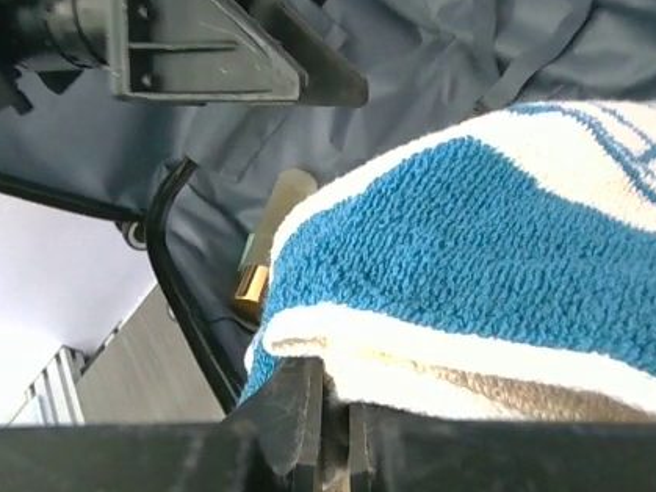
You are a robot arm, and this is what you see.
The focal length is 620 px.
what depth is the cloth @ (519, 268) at Approx. 9.0 centimeters.
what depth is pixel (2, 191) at Approx. 70.9 centimeters.
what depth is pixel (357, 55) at Approx. 55.5 centimeters.
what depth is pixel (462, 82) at Approx. 52.2 centimeters.
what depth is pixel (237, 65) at Approx. 22.7 centimeters.
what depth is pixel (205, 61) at Approx. 23.2 centimeters.
